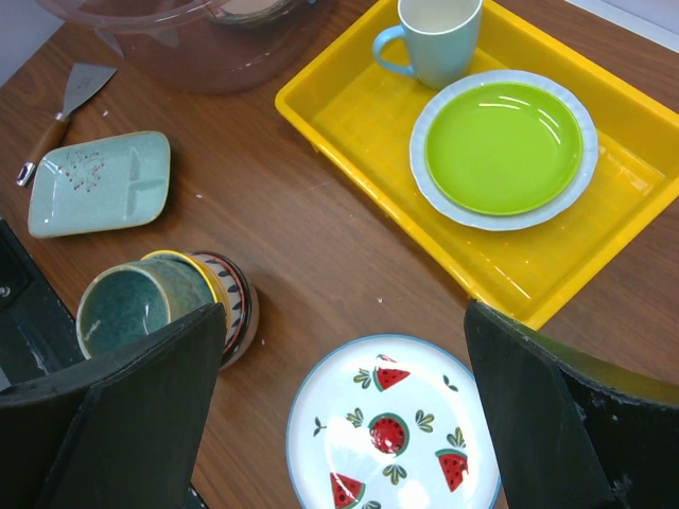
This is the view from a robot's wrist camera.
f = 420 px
How far away from the viewer does the pale blue cup at (437, 29) sit in centimetres? Digits only.
=> 43.5
How far away from the viewer does the small watermelon plate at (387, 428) sit in centimetres? Digits only.
=> 40.9
Is the pale blue cup at (437, 29) to the gripper's left or to its right?
=> right
How far across, left or right, is the small watermelon plate from the jaws in centimetres? Digits only. Use signs: + is right.
=> 4.0
